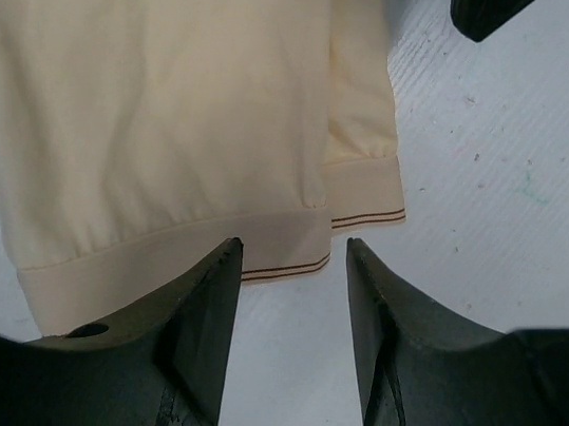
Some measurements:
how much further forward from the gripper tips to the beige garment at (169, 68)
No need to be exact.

The gripper's remaining advance to be level with the beige garment at (169, 68) is 7 centimetres.

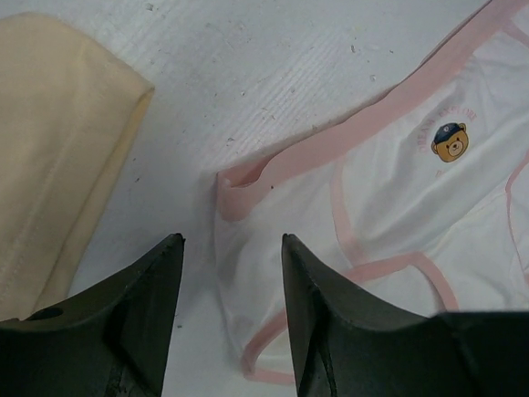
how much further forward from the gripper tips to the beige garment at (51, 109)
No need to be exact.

The gripper's remaining advance to be level with the beige garment at (51, 109) is 3 centimetres.

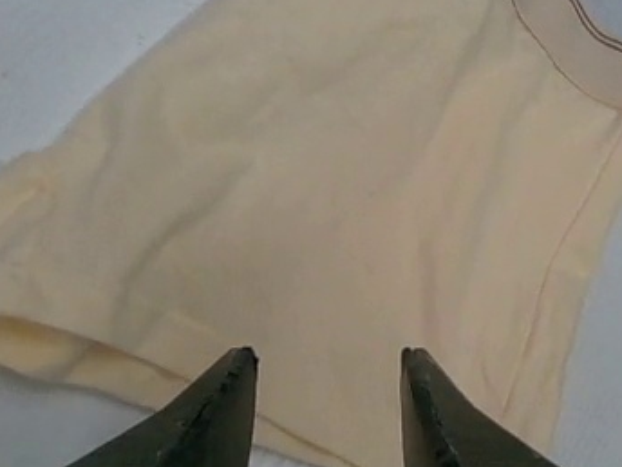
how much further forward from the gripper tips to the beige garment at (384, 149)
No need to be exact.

The gripper's remaining advance to be level with the beige garment at (384, 149) is 12 centimetres.

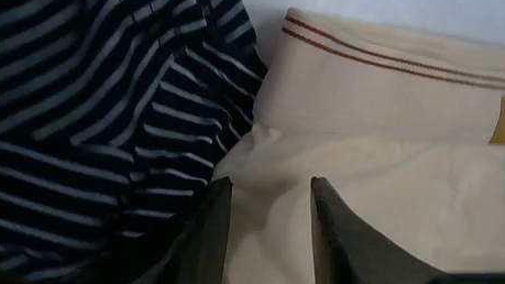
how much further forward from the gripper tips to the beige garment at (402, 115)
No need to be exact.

The gripper's remaining advance to be level with the beige garment at (402, 115) is 4 centimetres.

